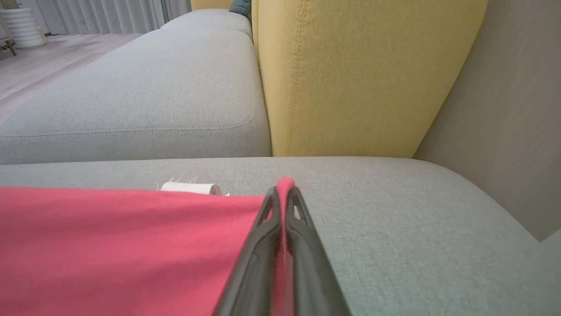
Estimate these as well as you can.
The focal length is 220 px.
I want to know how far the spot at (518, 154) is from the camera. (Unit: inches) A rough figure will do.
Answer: 12 in
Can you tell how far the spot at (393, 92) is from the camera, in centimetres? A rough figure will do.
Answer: 35 cm
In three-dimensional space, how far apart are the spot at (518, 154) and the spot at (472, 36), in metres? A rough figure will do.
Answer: 0.19 m
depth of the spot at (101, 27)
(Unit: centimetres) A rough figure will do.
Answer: 276 cm
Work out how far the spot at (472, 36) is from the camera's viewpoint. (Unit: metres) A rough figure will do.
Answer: 0.31 m
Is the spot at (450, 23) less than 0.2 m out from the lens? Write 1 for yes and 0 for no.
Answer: 0
